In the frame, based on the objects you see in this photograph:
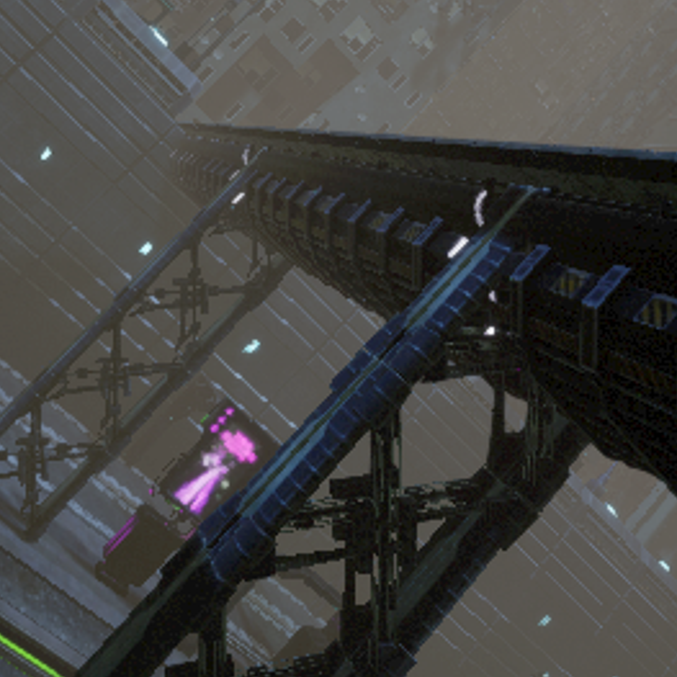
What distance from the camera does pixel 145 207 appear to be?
3466cm

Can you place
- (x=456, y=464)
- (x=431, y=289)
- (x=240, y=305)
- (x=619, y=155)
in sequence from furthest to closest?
1. (x=456, y=464)
2. (x=240, y=305)
3. (x=431, y=289)
4. (x=619, y=155)

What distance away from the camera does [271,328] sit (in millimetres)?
38018

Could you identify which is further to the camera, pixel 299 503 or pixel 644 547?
pixel 644 547

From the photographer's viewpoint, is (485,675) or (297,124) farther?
(297,124)

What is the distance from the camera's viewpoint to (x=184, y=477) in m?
25.0

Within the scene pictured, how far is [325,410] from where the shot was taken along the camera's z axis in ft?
34.3

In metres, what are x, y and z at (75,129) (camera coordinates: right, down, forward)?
(-10.79, -8.68, 32.89)

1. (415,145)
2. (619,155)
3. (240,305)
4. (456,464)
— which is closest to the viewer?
(619,155)

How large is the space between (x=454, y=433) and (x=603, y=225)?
34890 mm

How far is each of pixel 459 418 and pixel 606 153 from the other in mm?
35021

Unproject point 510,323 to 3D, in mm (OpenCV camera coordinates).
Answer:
(1959, -235, 9435)

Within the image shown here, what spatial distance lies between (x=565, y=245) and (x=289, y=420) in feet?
102

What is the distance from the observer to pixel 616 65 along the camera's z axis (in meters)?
72.6

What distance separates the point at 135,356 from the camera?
36.2 metres

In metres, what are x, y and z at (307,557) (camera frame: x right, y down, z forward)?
(-0.36, 2.48, 10.27)

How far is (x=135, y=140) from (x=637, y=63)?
53140mm

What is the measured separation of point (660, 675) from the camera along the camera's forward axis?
170 feet

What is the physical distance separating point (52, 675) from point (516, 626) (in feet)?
104

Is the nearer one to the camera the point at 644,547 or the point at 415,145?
the point at 415,145

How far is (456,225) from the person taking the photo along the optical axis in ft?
38.4

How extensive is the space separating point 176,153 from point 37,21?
751 centimetres

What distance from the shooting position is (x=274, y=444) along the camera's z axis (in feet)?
84.1
